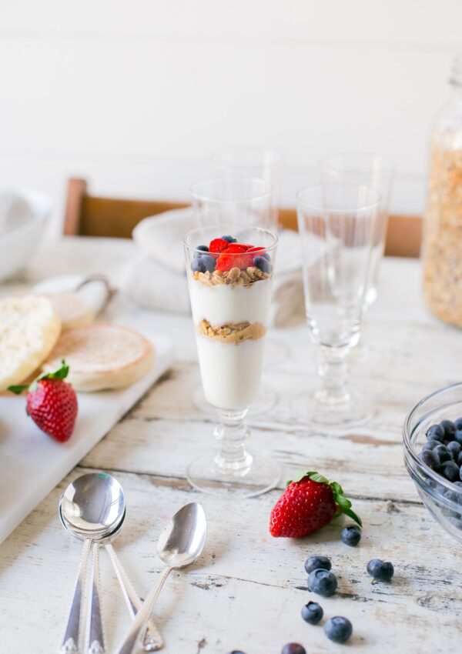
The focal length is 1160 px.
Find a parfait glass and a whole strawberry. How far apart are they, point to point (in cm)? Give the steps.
Parfait glass: at (230, 352), depth ≈ 72.3 cm
Whole strawberry: at (308, 506), depth ≈ 67.9 cm
Gap in the image plane ≈ 10.0 cm
Depth gap = 72.3 − 67.9 = 4.4 cm
Straight-line distance = √(gap in the image plane² + depth gap²) = √(10.0² + 4.4²) = 10.9 cm
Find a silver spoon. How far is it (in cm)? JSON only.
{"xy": [125, 585], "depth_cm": 64.0}
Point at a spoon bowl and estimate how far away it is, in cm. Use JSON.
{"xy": [183, 537], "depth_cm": 67.9}
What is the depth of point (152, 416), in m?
0.827
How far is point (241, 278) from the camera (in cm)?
69.6
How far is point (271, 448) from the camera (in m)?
0.787
